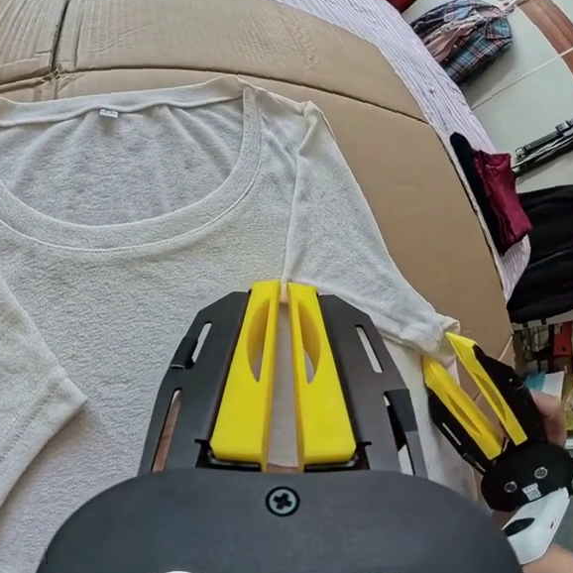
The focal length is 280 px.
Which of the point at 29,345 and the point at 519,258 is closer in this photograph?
the point at 29,345

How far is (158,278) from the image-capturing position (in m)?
0.197

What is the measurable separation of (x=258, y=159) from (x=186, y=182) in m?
0.084

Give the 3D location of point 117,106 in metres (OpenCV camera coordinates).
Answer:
(-0.160, -0.173, 0.204)

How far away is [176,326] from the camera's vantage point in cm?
19.6

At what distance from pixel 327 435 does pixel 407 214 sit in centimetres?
41.7

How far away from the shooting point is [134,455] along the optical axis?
15.7 cm

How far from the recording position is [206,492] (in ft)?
0.154

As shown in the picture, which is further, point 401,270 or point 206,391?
point 401,270

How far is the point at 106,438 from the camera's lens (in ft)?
0.497

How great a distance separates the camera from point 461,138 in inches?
26.96

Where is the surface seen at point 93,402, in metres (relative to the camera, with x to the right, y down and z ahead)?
(-0.131, 0.080, 0.154)

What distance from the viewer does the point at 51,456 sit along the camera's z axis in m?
0.126

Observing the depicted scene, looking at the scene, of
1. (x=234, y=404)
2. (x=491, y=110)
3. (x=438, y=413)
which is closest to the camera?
(x=234, y=404)

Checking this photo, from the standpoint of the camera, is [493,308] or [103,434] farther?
[493,308]

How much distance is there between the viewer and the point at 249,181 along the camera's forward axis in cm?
26.1

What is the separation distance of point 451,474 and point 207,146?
0.548 metres

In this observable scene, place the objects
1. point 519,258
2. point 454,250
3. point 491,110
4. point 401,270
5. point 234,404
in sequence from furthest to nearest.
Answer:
point 491,110, point 519,258, point 454,250, point 401,270, point 234,404

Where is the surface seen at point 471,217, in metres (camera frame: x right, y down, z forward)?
(0.439, -0.161, 0.571)

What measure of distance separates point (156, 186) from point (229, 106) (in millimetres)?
142

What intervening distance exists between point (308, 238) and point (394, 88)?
57.5 centimetres

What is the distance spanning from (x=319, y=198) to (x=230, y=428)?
280 mm

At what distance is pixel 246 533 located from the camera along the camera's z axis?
4.0 centimetres
